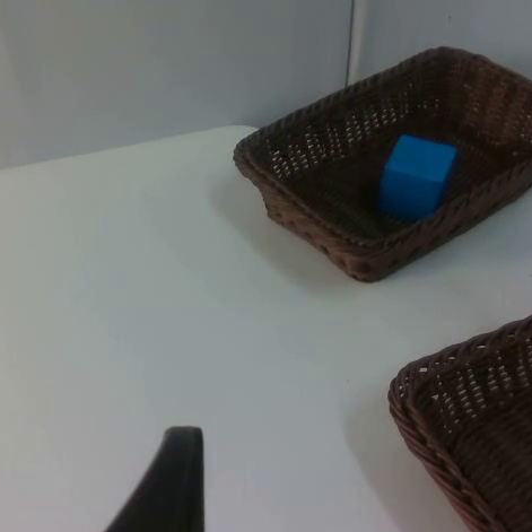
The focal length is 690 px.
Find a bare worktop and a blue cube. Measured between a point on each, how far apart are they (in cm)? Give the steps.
Bare worktop: at (64, 315), depth ≈ 59.9 cm
Blue cube: at (417, 175), depth ≈ 58.4 cm
Gap in the image plane ≈ 32.2 cm
Depth gap = 59.9 - 58.4 = 1.5 cm
Total distance = sqrt(gap in the image plane^2 + depth gap^2) = sqrt(32.2^2 + 1.5^2) = 32.2 cm
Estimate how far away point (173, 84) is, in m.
0.723
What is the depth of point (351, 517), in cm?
45.6
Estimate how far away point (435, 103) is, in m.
0.726
